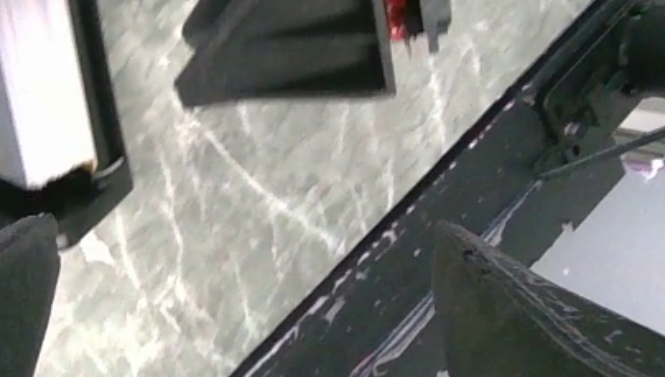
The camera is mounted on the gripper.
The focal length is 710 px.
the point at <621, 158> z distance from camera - 554 millimetres
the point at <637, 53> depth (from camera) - 499 millimetres
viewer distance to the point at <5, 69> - 252 millimetres
